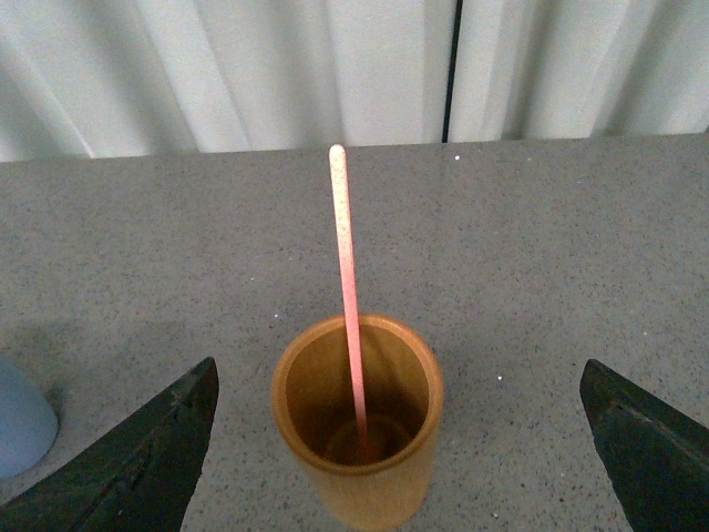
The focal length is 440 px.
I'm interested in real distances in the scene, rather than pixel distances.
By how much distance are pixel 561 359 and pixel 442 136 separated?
328 millimetres

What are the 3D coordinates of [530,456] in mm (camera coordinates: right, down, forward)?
(118, 125, 296)

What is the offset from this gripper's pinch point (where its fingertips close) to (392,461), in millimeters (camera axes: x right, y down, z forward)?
(7, 53, 75)

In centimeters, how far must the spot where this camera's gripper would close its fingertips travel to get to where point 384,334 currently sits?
12.2

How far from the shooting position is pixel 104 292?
42.0cm

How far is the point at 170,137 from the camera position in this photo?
58.5cm

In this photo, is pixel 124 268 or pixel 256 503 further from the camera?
pixel 124 268

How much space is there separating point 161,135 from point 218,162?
0.332ft

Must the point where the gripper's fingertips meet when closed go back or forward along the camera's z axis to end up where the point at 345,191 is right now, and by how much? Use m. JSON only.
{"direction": "forward", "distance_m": 0.090}

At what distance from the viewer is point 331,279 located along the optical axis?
0.408 m

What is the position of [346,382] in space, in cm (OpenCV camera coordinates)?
(-0.5, 6.7, 26.5)

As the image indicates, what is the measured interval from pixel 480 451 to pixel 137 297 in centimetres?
32.6

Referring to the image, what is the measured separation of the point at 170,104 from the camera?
0.559 metres

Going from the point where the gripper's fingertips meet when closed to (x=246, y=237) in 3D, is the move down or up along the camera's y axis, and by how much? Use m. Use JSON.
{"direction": "up", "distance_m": 0.057}

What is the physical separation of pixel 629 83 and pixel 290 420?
55.7cm

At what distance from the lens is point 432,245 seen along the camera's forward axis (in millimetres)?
428

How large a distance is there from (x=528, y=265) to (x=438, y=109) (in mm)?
232

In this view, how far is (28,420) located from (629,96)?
675 mm

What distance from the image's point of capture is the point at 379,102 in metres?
0.505

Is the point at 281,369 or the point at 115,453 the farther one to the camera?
the point at 281,369

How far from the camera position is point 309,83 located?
523 mm

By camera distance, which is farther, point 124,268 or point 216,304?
point 124,268

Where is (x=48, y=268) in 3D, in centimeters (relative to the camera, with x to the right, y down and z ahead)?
(-31.4, -0.3, 44.8)

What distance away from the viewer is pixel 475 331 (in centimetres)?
36.1

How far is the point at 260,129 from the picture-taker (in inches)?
21.13

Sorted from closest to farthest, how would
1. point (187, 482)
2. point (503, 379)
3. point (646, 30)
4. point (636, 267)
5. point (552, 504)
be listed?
point (187, 482) < point (552, 504) < point (503, 379) < point (636, 267) < point (646, 30)

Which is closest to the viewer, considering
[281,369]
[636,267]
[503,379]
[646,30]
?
[281,369]
